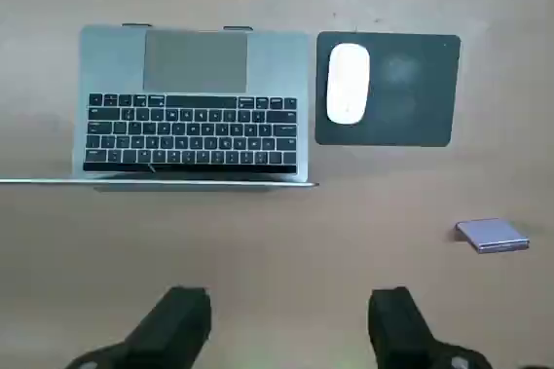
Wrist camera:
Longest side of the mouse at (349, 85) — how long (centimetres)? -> 11.3 centimetres
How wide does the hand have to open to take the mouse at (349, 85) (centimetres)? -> 5.8 centimetres
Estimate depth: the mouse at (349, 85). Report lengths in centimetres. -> 53.0 centimetres
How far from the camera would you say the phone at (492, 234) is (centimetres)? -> 56.2 centimetres
